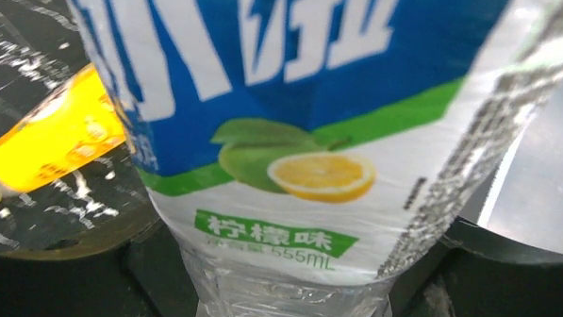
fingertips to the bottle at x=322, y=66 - 4.1 in
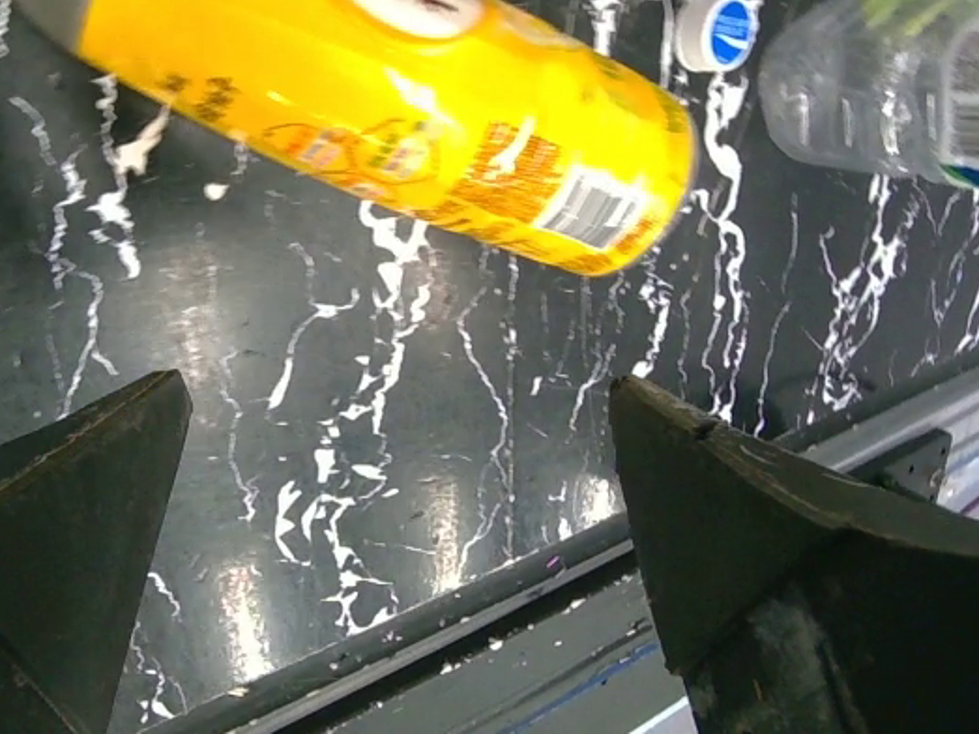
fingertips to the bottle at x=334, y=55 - 3.1 in
